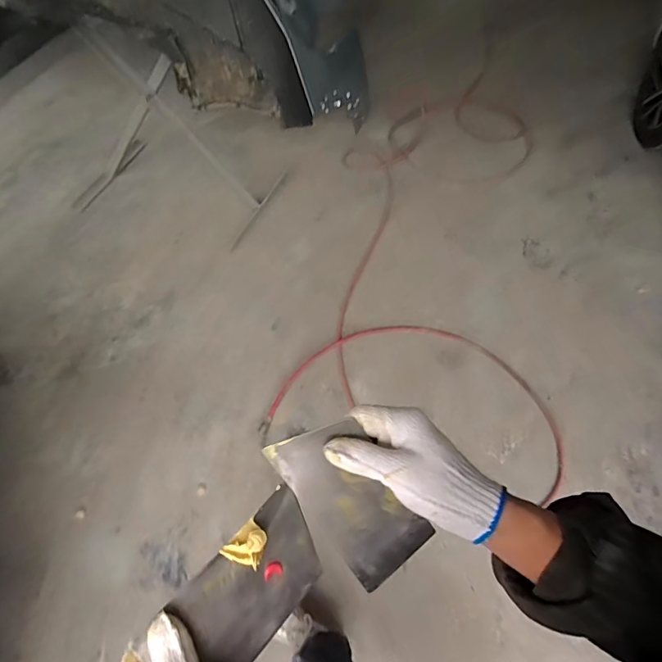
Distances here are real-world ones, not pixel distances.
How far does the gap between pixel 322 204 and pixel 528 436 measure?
1.327m

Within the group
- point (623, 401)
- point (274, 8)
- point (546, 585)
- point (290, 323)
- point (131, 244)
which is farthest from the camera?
point (131, 244)

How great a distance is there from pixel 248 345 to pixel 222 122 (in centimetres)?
137.2

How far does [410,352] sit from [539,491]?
606mm

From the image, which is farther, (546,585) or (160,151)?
(160,151)

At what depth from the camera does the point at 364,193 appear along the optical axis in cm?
218.0

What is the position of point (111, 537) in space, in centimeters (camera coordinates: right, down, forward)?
(-68.2, 64.4, 142.1)

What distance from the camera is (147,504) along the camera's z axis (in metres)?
1.468

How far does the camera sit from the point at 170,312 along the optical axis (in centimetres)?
190.5

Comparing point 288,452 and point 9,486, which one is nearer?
point 288,452

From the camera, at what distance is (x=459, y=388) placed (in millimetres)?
1593

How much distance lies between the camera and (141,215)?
2.171m

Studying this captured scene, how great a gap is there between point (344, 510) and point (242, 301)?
5.305 ft

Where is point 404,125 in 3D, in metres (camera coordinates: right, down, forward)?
(0.372, -1.042, 2.317)

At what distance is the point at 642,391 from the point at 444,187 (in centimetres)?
123.7

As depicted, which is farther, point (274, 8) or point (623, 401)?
point (623, 401)

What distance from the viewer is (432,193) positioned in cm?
218.3

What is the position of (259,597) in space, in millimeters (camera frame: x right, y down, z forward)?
(-52, 195, 333)

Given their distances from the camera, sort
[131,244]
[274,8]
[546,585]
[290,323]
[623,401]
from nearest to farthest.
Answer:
[546,585]
[274,8]
[623,401]
[290,323]
[131,244]

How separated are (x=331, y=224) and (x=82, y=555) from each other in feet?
5.108

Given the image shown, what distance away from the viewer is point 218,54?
1.287 metres

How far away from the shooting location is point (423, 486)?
0.331 m

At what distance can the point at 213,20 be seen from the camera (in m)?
1.231
